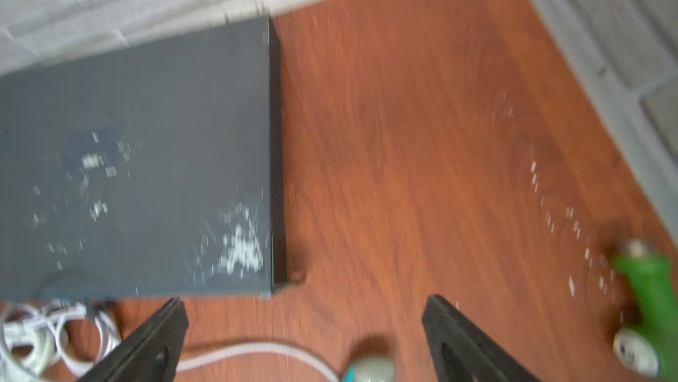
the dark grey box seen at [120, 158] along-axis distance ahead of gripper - 7.6 in
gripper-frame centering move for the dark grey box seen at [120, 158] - left by 8.3 in / down by 1.1 in
